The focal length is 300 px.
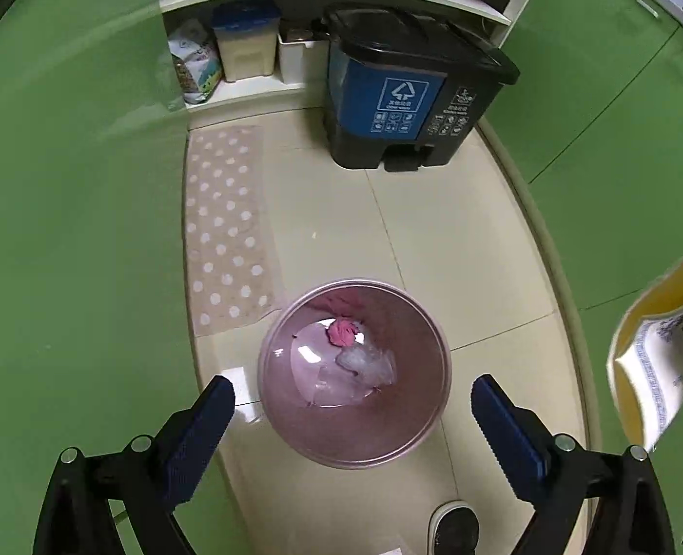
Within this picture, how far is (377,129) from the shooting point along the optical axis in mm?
625

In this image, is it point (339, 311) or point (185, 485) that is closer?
point (185, 485)

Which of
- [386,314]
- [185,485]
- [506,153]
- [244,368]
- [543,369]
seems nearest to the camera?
[185,485]

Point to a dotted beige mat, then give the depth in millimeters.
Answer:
(226,222), 664 millimeters

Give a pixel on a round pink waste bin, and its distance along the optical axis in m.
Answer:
(302, 437), 0.301 m

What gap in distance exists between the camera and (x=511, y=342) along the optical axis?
650 mm

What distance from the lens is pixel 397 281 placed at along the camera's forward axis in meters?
0.665

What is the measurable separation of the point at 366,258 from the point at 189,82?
2.209 feet

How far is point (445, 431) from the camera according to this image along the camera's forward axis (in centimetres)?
56.0

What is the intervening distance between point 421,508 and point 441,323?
16.91 inches

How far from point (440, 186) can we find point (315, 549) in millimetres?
960

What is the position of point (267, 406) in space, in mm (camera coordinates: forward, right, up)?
(279, -77, -130)

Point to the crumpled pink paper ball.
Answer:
(343, 332)

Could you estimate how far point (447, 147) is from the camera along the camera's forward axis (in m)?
0.727

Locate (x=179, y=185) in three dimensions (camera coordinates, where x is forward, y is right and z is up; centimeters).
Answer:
(59.5, -37.2, 21.7)

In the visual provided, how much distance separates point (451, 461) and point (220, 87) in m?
1.148

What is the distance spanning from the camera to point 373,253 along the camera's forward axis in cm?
68.0

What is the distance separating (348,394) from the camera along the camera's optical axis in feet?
1.555

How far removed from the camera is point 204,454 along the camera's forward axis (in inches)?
3.03

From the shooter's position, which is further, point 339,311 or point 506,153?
point 506,153
